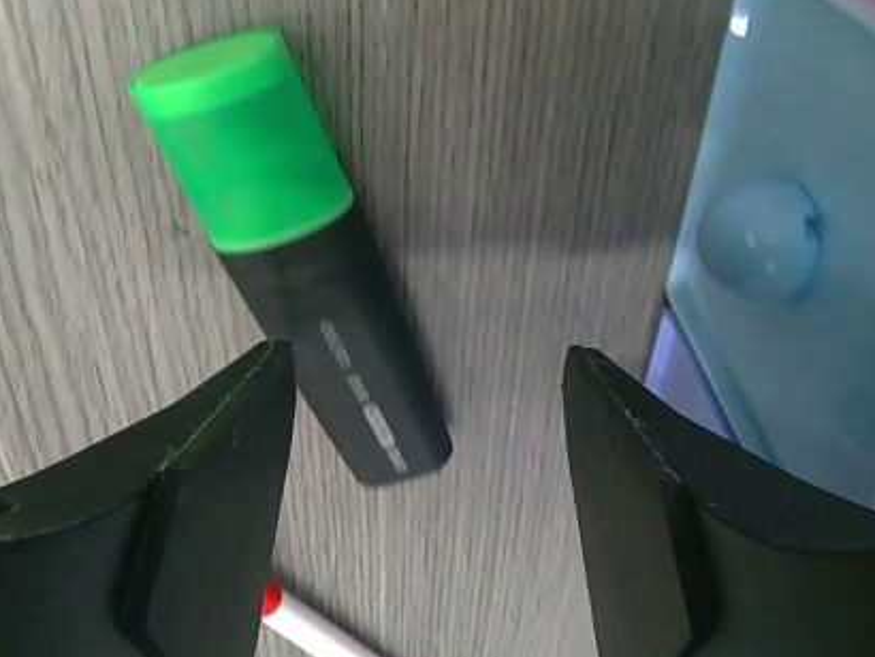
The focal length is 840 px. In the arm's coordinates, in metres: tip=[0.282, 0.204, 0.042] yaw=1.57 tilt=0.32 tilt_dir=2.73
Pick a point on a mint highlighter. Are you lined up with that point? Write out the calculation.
Mint highlighter: pixel (227, 105)
Spot straight below the gripper: (410, 280)
Offset right in the image ≈ -0.029 m
Offset up in the image ≈ 0.046 m
Image right, in the arm's axes = (cos(yaw), sin(yaw)) = (cos(1.57), sin(1.57)) = (0.001, 1.000)
Image up, in the arm's axes = (-sin(yaw), cos(yaw)) = (-1.000, 0.001)
Move = offset right * image right + offset up * image up = -0.029 * (0.001, 1.000) + 0.046 * (-1.000, 0.001) = (-0.046, -0.029) m
Target = tip + move = (0.282, 0.204) + (-0.046, -0.029) = (0.236, 0.175) m
Length of the move = sqrt((-0.046)^2 + (-0.029)^2) = 0.054 m
Lined up (within 0.02 m)? 0.054 >= 0.02, so no
